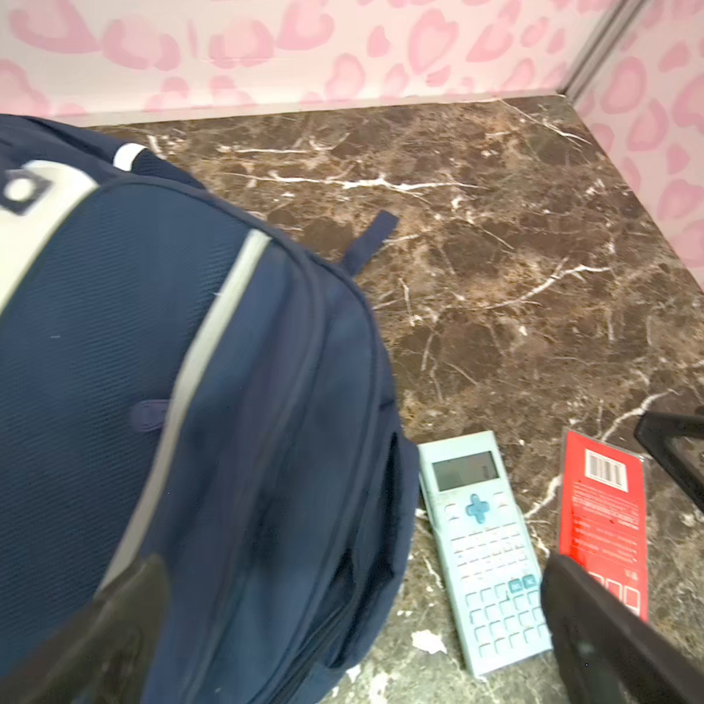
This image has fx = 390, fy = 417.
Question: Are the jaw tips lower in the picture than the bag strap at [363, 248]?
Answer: yes

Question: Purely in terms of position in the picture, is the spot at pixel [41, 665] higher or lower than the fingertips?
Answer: lower

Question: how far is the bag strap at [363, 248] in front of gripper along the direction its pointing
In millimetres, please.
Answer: 373 millimetres

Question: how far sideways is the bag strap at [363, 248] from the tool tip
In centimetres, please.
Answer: right 1.9 centimetres

